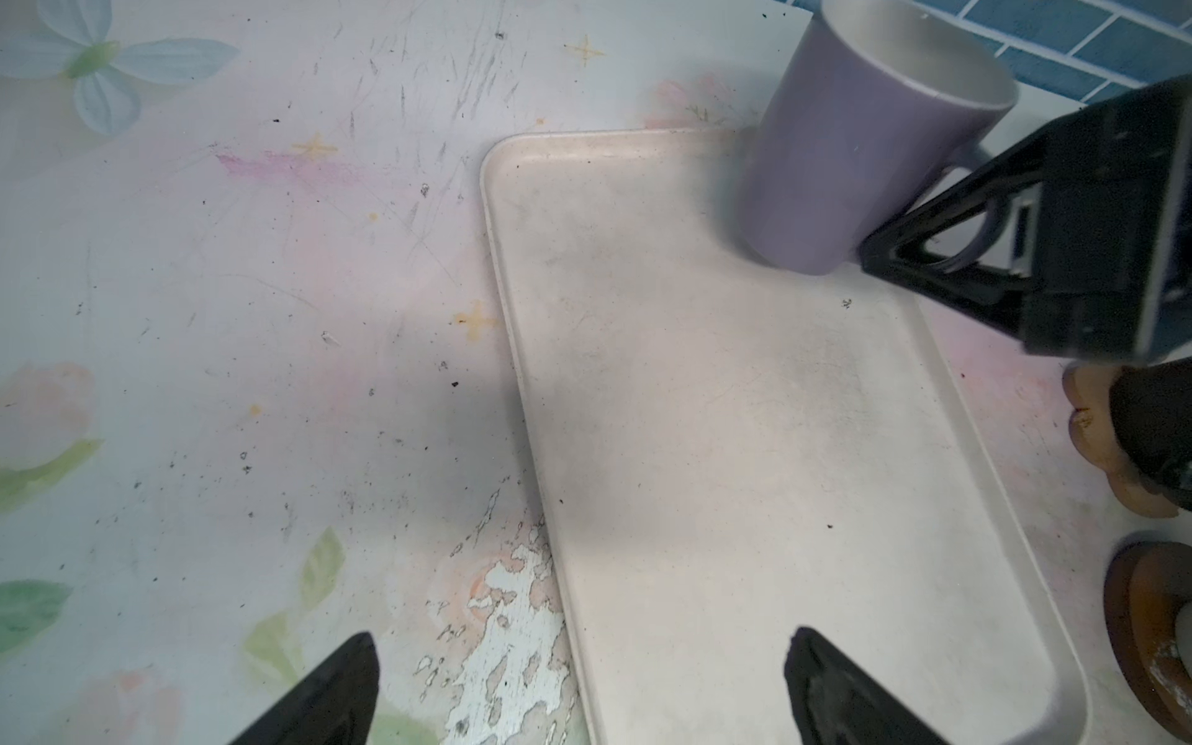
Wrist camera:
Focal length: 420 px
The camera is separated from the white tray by 24 centimeters.
